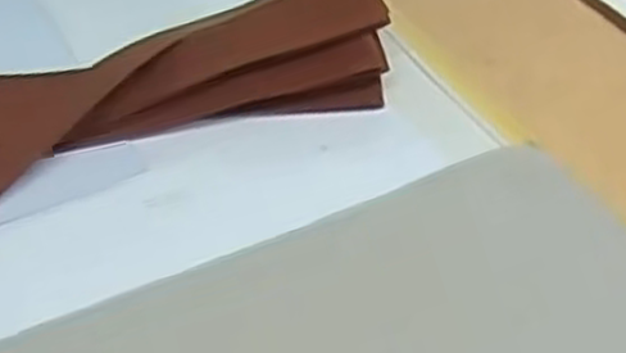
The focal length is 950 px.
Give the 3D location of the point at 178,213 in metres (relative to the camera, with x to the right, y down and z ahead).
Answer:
(-0.075, 0.021, 0.530)

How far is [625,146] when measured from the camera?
0.54 m

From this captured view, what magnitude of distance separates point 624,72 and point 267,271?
260 mm

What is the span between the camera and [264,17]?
0.57 meters

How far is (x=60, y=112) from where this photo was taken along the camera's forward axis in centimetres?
55.8

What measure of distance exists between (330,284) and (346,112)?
5.44 inches

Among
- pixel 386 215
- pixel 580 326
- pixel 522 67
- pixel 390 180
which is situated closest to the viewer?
pixel 580 326

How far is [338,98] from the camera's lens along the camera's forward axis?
1.871 feet

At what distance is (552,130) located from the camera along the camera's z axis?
1.803ft

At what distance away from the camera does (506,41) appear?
60.4 cm

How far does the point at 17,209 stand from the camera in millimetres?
521

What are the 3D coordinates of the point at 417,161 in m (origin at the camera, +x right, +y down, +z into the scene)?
(0.058, -0.009, 0.536)

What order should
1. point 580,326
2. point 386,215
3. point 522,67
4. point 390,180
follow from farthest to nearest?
point 522,67 > point 390,180 > point 386,215 > point 580,326

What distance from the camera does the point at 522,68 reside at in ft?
1.93

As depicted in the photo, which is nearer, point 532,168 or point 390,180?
point 532,168

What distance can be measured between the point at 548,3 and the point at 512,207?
22.2 centimetres

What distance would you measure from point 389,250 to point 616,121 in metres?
0.18

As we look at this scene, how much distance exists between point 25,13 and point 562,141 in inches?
15.83

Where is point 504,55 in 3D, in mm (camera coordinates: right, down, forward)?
(119, -75, 596)

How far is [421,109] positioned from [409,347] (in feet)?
0.57

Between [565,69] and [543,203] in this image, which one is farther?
[565,69]

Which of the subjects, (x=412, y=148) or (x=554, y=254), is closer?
(x=554, y=254)

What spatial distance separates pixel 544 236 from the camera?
451 mm
